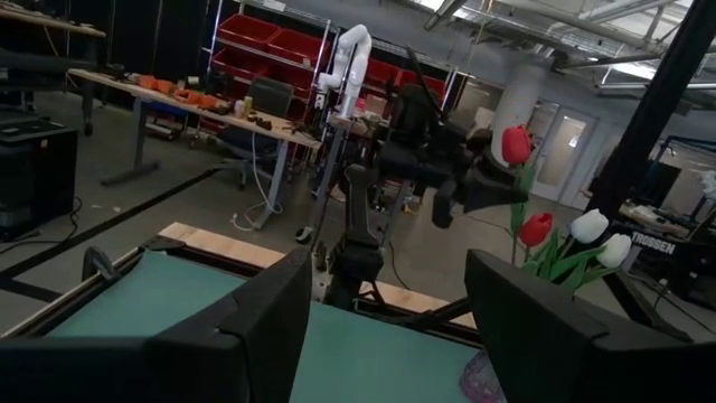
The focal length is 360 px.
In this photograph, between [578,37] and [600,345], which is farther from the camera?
[578,37]

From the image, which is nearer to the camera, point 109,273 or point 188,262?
point 109,273

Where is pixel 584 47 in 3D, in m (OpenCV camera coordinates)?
(2.909, -2.040, 4.650)

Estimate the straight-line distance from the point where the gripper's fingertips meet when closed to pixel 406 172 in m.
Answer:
0.40

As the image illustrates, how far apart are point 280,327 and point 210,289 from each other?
1.997 ft

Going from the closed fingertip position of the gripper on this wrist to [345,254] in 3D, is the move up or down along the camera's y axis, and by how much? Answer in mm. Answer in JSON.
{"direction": "down", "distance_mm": 68}

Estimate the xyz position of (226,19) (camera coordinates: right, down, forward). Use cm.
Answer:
(-148.3, -205.2, 398.2)

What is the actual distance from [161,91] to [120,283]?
266.1 cm

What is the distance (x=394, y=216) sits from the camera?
3.61 meters

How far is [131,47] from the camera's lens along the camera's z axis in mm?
4253

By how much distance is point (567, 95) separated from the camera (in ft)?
16.56

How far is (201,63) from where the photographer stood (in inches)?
168.99

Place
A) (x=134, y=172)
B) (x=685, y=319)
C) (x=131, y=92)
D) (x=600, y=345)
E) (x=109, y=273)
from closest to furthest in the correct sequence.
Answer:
(x=600, y=345)
(x=109, y=273)
(x=131, y=92)
(x=134, y=172)
(x=685, y=319)

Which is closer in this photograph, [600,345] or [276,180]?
[600,345]

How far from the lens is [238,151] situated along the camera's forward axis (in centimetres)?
349.8

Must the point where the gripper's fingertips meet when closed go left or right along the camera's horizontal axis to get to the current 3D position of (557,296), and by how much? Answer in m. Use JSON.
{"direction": "right", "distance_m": 0.031}

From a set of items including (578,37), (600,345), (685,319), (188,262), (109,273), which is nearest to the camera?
(600,345)

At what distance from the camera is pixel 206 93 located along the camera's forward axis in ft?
9.79

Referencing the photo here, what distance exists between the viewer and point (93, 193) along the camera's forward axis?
2.64 m

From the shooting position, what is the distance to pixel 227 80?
328.1 cm

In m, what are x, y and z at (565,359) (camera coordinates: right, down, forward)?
(0.036, 0.027, 0.063)

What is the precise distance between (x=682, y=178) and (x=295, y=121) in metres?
5.05

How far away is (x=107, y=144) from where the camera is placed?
3545 mm

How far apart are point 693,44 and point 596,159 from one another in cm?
552.0

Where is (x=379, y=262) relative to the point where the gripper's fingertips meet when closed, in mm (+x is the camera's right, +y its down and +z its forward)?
(24, 83, 533)

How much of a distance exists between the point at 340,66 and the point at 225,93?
1.35m

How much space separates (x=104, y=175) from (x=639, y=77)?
6309mm
